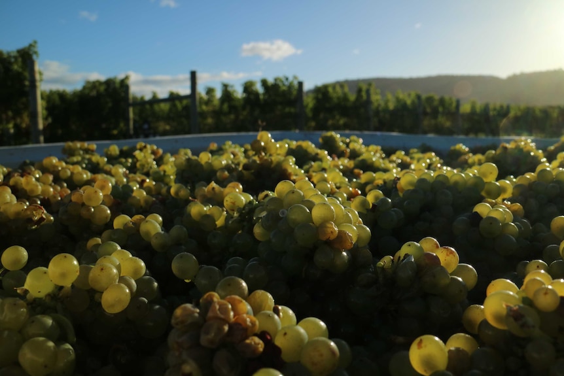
which is nearer, pixel (551, 178) or pixel (70, 299)
Tell me briefly.
Answer: Between pixel (551, 178) and pixel (70, 299), the one more in the foreground is pixel (70, 299).
Estimate the real-world distance between pixel (52, 304) and the green grape @ (40, 327). Answer in cm. Tell me briefly.
Answer: Going straight from pixel (52, 304) to the green grape @ (40, 327) covers 1.3 centimetres.
What's the z-distance of the green grape @ (40, 327) from the camera in cm? Tell me briefly.
Answer: The camera sees the green grape @ (40, 327) at a depth of 23.2 centimetres.
How far does pixel (415, 262) lie from the point of view of this shot in cm? Tell me briefly.
Answer: Pixel (415, 262) sits 25.3 centimetres from the camera.
Quick one: depth of pixel (52, 304) in cm? Tell me briefly.
Answer: The distance from the camera to pixel (52, 304) is 24.3 centimetres.
Estimate the distance that separates pixel (70, 299) and pixel (551, 178). Answer in cm. Tell me briefly.
Answer: Measured in 3D, the distance from pixel (70, 299) to pixel (551, 178) is 23.6 centimetres.
